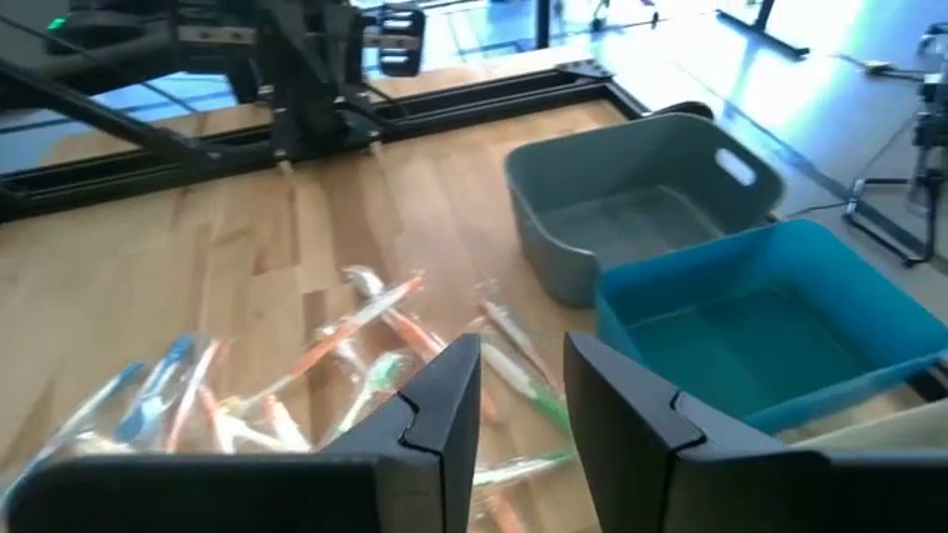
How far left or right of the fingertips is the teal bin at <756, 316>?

About 20.2 centimeters right.

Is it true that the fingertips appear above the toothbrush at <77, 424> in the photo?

Yes.

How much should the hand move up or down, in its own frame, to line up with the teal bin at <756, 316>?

The up/down move of the end effector in its own frame that lines it up with the teal bin at <756, 316> is 11.2 centimeters down.

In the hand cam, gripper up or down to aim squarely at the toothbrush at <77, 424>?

Shift down, then it points at the toothbrush at <77, 424>.

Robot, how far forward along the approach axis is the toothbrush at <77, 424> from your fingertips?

About 17.7 centimeters, forward only.

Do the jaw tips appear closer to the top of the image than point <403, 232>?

No.

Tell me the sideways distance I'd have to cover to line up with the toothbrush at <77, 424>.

Probably 29.6 centimeters left.

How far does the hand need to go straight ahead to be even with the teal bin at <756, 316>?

24.2 centimeters.

